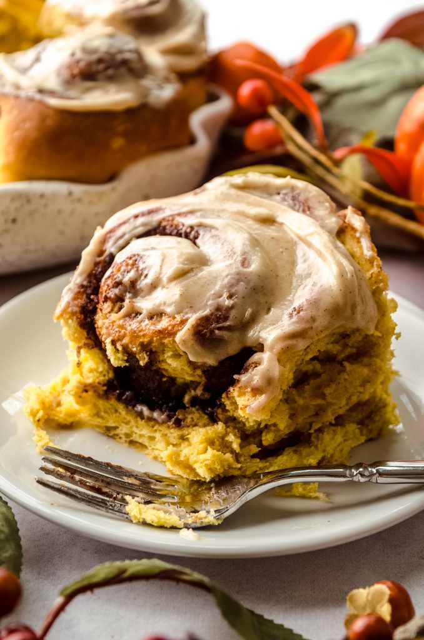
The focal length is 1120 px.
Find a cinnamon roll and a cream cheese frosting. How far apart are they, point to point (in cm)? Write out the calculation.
Cinnamon roll: pixel (228, 331), depth ≈ 28.4 cm
Cream cheese frosting: pixel (236, 270), depth ≈ 28.9 cm
Offset across the image ≈ 1.6 cm
Depth offset = 28.9 − 28.4 = 0.5 cm
Distance = √(offset across the image² + depth offset²) = √(1.6² + 0.5²) = 1.7 cm
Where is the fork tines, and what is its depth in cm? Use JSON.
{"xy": [103, 481], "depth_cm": 27.8}
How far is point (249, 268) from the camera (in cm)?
29.0
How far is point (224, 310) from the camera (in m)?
0.285
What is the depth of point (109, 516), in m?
0.269
